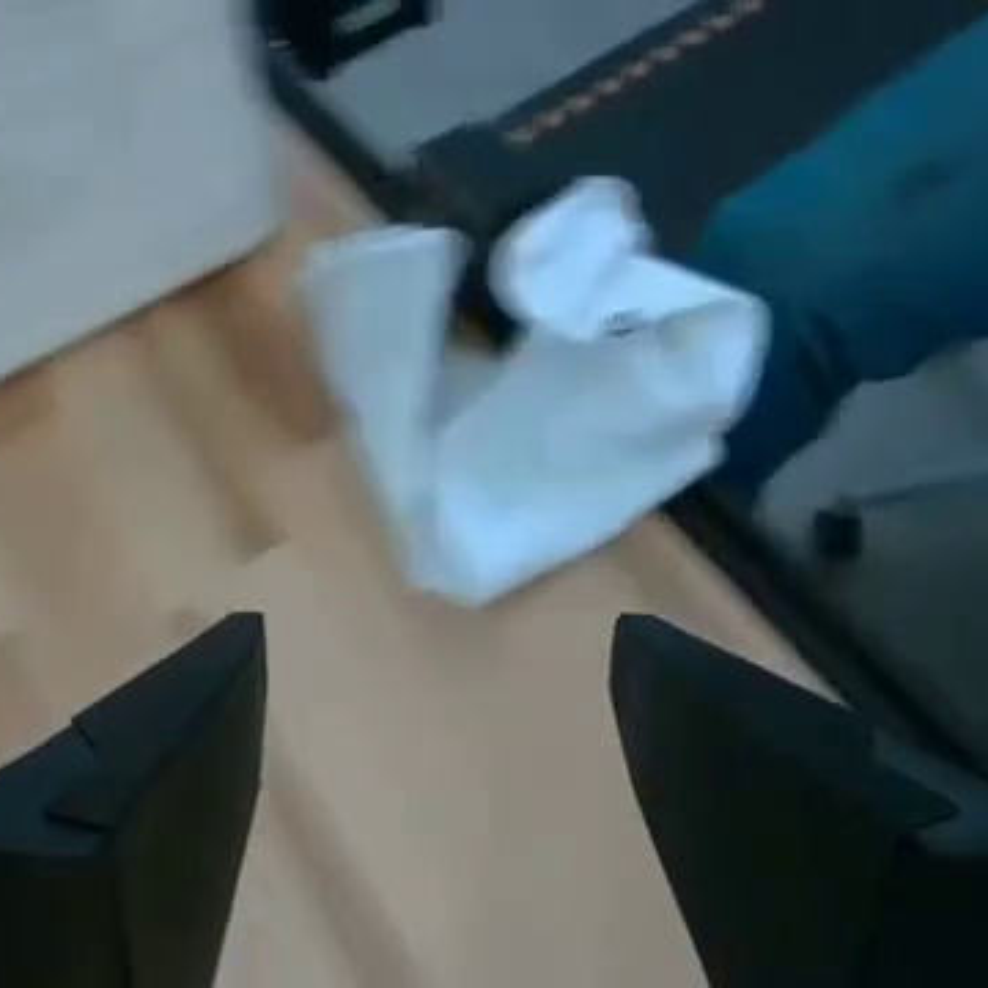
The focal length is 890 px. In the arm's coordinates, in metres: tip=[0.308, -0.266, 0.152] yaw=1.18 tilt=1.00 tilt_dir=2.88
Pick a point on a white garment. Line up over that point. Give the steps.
White garment: pixel (525, 454)
Spot straight below the gripper: (518, 903)
Offset right in the picture ~ 0.016 m
Offset up in the picture ~ 0.114 m
Picture right, in the arm's axes = (cos(yaw), sin(yaw)) = (cos(1.18), sin(1.18)) = (0.381, 0.925)
Picture up, in the arm's axes = (-sin(yaw), cos(yaw)) = (-0.925, 0.381)
Move = offset right * picture right + offset up * picture up = 0.016 * (0.381, 0.925) + 0.114 * (-0.925, 0.381) = (-0.099, 0.058) m
Target = tip + move = (0.308, -0.266) + (-0.099, 0.058) = (0.209, -0.208) m
Distance to move = sqrt((-0.099)**2 + 0.058**2) = 0.115 m
Lined up before the move (within 0.02 m)? 0.115 >= 0.02, so no
